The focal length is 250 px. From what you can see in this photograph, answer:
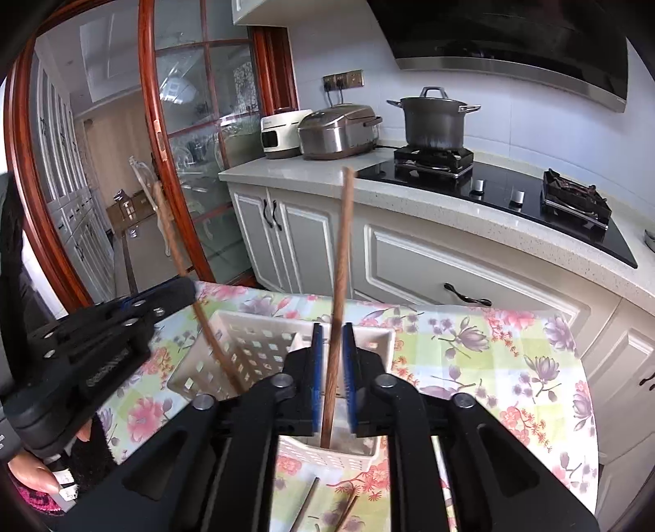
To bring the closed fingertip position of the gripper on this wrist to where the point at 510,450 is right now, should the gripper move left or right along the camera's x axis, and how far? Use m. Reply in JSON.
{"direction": "right", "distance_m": 0.046}

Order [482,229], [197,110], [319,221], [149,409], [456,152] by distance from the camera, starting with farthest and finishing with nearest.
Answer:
[197,110], [319,221], [456,152], [482,229], [149,409]

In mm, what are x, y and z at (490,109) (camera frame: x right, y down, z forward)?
(607, -607, 660)

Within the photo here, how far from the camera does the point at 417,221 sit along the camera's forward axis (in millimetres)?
544

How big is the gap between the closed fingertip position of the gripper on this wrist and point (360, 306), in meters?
0.275

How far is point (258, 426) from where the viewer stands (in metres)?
0.054

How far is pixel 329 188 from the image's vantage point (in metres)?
0.659

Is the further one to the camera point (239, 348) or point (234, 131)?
point (234, 131)

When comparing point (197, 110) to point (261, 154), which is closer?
point (197, 110)

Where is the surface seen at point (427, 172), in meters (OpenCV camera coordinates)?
(0.282, -0.282, 0.652)

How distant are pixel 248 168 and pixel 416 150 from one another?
0.751 metres

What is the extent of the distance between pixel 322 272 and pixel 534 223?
725mm

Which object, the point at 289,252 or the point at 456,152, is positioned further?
the point at 289,252

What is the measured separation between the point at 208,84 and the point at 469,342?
5.084ft

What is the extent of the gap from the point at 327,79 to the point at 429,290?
118.4 centimetres

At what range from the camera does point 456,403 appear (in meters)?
0.061

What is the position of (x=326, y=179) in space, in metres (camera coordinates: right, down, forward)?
(-0.008, -0.260, 0.692)

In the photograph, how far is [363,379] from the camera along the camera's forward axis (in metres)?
0.078

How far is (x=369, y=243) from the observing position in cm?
69.5

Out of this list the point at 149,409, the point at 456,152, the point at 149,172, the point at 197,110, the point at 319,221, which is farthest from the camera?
the point at 149,172

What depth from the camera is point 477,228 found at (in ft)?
1.398

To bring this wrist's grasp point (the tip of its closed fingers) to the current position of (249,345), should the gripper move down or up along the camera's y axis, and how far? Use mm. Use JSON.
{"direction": "down", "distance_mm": 31}

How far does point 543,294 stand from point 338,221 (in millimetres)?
585

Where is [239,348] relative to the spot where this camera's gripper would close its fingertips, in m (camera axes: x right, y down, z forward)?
(-0.084, 0.036, 0.088)

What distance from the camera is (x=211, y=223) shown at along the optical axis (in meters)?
1.345

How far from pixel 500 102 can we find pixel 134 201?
6.060 m

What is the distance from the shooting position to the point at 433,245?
1.813ft
